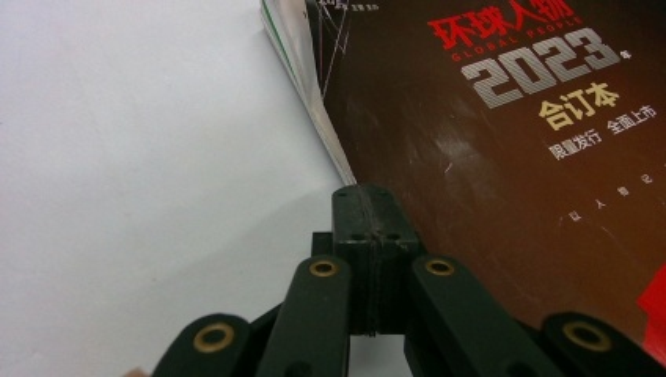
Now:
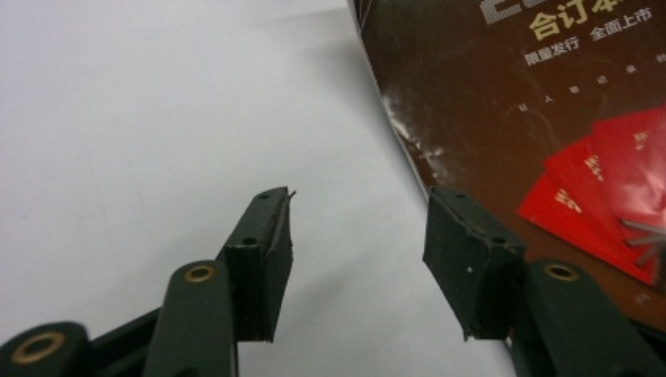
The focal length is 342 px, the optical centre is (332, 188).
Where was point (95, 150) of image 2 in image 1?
[81, 48]
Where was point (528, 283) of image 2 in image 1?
on the gripper
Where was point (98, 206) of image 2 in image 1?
[90, 114]
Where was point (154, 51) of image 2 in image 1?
out of view
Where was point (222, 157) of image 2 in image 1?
[232, 60]
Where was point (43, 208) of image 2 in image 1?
[26, 115]
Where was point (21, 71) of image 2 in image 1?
out of view
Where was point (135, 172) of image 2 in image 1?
[131, 75]
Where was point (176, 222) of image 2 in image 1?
[182, 133]
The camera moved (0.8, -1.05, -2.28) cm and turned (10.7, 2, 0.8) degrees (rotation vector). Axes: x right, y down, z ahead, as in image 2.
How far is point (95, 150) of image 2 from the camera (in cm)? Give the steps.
Match in image 1: (81, 48)
Lens distortion: small
Without the rotation = (81, 48) rotated by (-10.7, -2, -0.8) degrees = (75, 119)
Parallax in y = 119 - 150 = -31 px
Pixels from centre = 119 - 188 = -69 px
Depth = (focal length × move down - pixels from centre × move ahead) / parallax = (342 × (-1.05) - (-69) × (-2.28)) / (-31) = (-359.1 - 157.32) / (-31) = -516.42 / (-31) = 16.7 cm
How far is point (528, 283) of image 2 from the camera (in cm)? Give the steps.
Match in image 1: it moves with the camera, so can't triangulate
Depth by eye ≈ 6.6 cm
